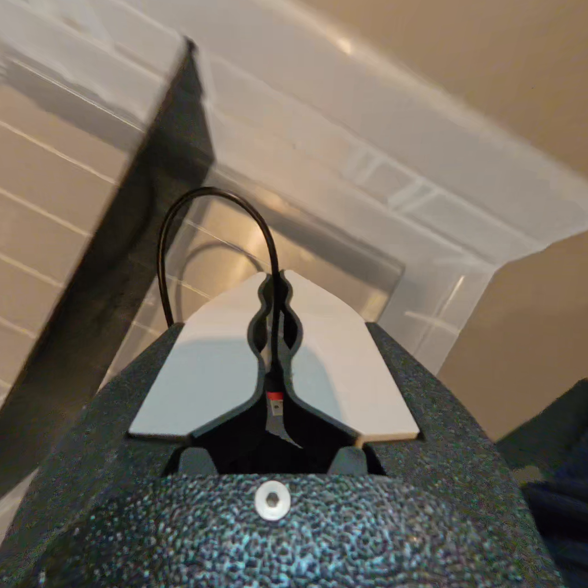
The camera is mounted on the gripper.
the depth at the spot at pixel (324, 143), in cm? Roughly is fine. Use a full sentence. The distance from the camera to the spot at pixel (324, 143) is 12 cm.
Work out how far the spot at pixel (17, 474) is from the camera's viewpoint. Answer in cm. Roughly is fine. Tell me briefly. The depth of the spot at pixel (17, 474) is 12 cm.
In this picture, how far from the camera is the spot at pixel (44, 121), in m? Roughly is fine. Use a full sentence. The estimated depth of the spot at pixel (44, 121) from the camera is 0.16 m.
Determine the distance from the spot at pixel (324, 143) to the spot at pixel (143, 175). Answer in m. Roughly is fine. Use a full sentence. The direct distance between the spot at pixel (324, 143) and the spot at pixel (143, 175) works out to 0.07 m.
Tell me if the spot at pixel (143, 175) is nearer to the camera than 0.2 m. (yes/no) Yes
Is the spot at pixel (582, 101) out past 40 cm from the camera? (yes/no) No
